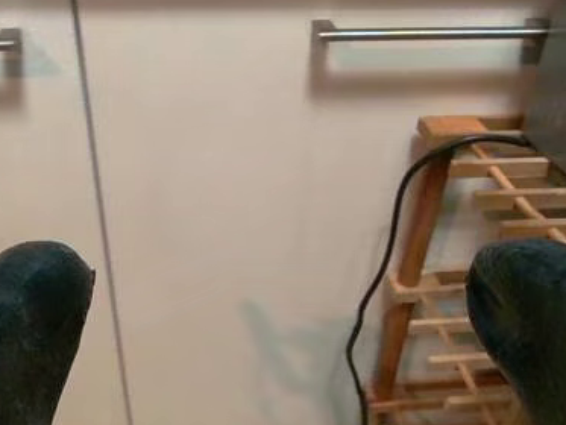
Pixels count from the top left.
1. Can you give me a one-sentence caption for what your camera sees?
A slatted wooden rack with a black cable hanging by it stands in front of pale cabinet doors with metal handles.
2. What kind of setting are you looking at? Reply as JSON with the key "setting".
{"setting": "indoors, facing pale cabinet doors"}
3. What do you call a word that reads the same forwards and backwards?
A word that reads the same in both directions is called a palindrome.
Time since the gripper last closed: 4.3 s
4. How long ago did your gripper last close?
4.3 seconds ago
5. Using depth, how far is the wooden rack @ (x=405, y=292) from point (x=61, y=117)? Answer in a sentence.
That's roughly 35.4 cm.
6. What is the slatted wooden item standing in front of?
A pale cabinet door
7. Tell me by how much the wooden rack @ (x=405, y=292) is farther from the camera than point (x=478, y=143). Tell me briefly.
Approximately 8.4 cm.
